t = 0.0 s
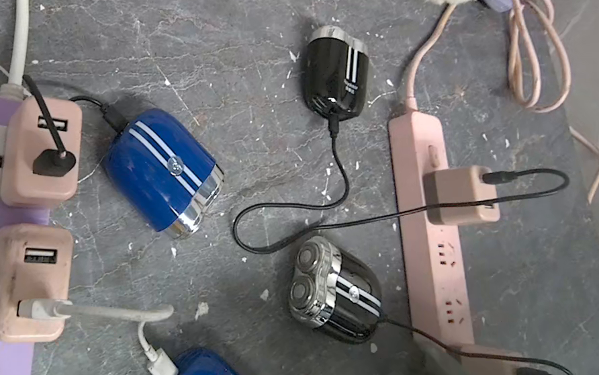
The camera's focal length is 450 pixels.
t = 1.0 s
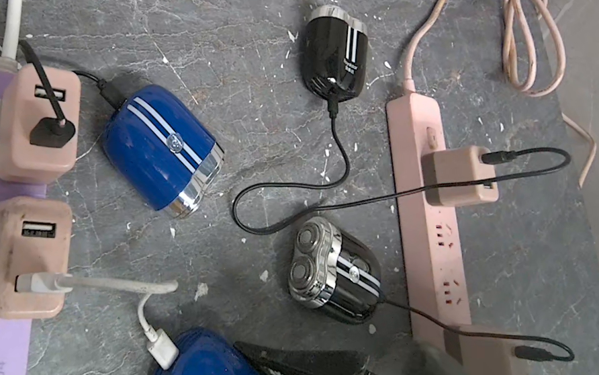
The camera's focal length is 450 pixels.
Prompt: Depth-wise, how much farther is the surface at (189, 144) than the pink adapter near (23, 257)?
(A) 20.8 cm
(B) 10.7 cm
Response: B

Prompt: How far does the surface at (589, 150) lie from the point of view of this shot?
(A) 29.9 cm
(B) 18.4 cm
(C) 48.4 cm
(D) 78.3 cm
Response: D

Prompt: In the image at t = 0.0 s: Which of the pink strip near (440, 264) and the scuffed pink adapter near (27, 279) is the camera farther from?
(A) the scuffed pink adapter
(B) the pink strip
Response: B

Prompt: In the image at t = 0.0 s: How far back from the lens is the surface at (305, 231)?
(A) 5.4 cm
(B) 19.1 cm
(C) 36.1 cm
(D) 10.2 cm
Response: C

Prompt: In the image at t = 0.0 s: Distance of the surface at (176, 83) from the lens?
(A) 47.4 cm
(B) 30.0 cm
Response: B

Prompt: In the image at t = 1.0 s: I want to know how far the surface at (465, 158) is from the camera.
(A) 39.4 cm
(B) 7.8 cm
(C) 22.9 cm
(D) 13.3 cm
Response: A

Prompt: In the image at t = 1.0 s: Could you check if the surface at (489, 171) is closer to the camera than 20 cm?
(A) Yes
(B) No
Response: B

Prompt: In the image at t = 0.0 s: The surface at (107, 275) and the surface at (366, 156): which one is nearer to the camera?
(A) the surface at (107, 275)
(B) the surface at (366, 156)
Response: A

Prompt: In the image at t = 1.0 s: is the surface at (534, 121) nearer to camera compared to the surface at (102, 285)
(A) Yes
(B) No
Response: B

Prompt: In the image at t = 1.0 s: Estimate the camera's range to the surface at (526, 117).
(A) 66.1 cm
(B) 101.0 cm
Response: A

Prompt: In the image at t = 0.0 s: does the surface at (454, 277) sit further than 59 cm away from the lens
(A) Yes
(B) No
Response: B

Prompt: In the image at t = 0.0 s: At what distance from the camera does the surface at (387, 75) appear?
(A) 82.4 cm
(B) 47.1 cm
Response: B

